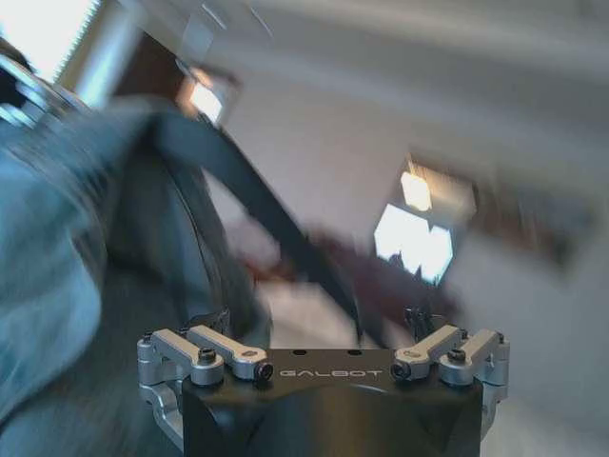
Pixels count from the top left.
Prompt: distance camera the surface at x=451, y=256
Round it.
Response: 302 cm

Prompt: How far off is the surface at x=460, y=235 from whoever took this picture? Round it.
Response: 300 cm

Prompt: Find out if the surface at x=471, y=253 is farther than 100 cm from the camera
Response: Yes

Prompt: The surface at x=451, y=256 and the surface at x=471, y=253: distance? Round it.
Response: 15 cm

